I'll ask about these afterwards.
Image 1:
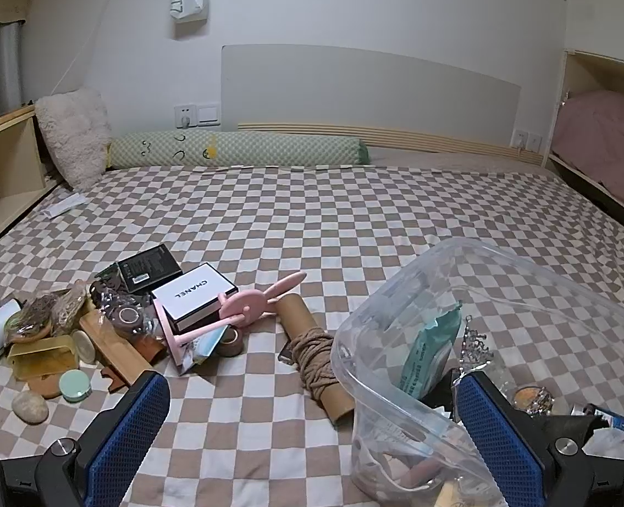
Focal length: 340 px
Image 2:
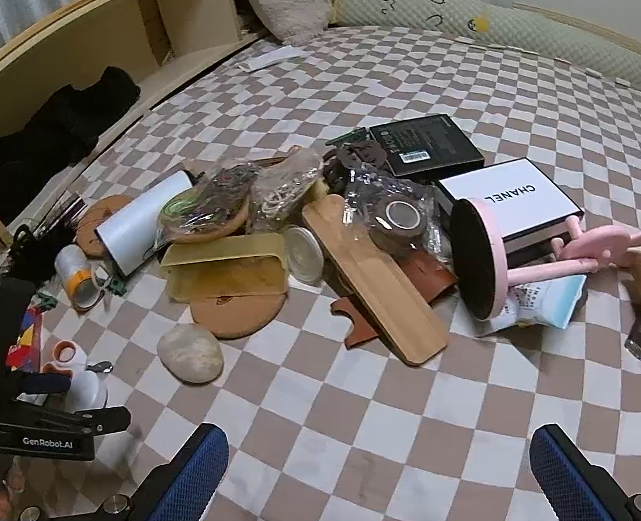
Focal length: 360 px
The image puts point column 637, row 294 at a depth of 24.7 cm.
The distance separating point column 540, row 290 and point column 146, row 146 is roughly 60.0 cm.
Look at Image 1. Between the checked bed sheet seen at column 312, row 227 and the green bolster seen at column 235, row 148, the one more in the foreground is the checked bed sheet.
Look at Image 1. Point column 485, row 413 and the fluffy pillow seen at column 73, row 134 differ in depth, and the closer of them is point column 485, row 413.
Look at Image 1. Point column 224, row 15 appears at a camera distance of 92.6 cm.
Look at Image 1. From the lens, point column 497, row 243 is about 74.3 cm away.
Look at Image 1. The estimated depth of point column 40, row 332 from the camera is 38.5 cm.
